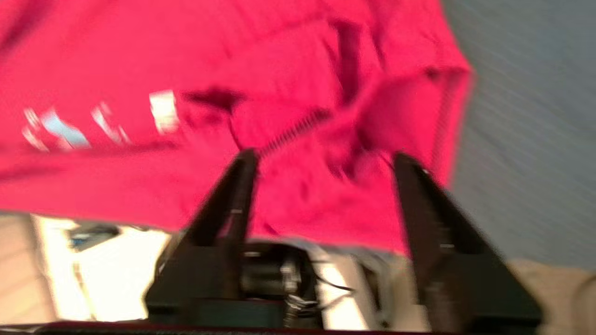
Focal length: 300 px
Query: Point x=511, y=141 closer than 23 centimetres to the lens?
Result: Yes.
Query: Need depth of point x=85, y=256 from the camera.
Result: About 119.6 centimetres from the camera.
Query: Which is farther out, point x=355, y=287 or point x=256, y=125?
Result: Probably point x=355, y=287.
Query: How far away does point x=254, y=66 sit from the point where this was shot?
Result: Depth: 20.2 centimetres.
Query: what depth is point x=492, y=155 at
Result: Roughly 18.8 centimetres.
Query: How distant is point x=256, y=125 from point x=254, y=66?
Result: Straight line: 4.1 centimetres.
